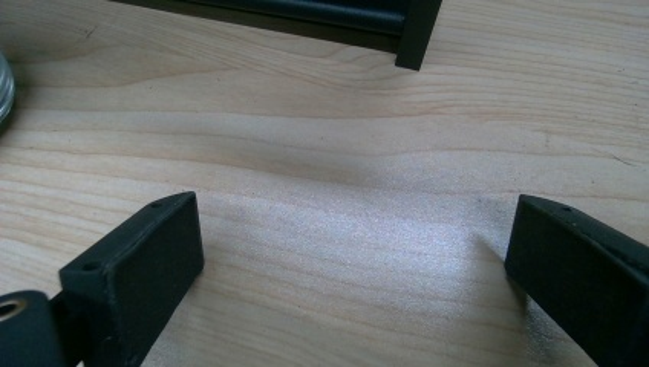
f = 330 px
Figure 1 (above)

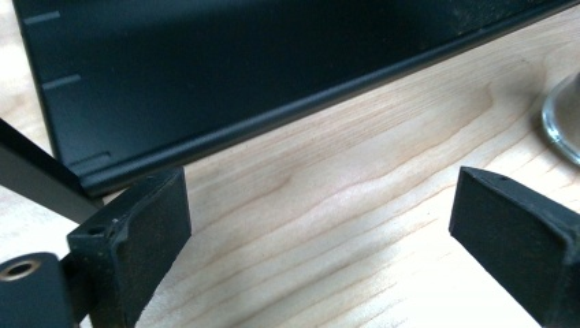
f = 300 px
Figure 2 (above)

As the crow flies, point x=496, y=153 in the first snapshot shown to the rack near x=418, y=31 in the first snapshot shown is 63 millimetres.
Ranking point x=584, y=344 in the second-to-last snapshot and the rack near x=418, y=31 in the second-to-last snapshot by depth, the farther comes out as the rack near x=418, y=31 in the second-to-last snapshot.
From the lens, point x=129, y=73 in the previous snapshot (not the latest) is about 165 millimetres away.
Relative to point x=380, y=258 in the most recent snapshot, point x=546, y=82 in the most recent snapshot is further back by 56 millimetres.
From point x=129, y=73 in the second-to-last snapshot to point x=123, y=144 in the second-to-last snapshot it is 42 millimetres.
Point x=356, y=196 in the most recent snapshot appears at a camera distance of 121 millimetres.
